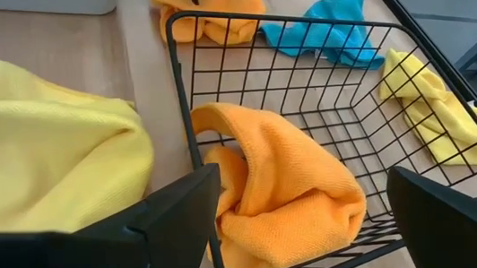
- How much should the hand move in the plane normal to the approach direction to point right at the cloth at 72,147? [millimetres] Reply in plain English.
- The alignment correction needed for the cloth at 72,147 in the tool frame is 174 mm left and 41 mm down.
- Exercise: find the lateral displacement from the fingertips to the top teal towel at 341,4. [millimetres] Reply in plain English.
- Seen from the wrist camera, the top teal towel at 341,4 is offset from the fingertips by 88 mm right.
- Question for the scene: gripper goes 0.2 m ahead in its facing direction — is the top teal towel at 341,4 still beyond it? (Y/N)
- Y
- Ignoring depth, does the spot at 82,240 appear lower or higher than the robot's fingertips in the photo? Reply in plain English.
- In the photo, the spot at 82,240 appears lower than the robot's fingertips.
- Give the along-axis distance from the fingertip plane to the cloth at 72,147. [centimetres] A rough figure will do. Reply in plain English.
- The forward offset of the cloth at 72,147 from the gripper's fingertips along the approach axis is 11 cm.
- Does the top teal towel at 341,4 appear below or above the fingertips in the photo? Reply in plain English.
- In the photo, the top teal towel at 341,4 is above the fingertips.
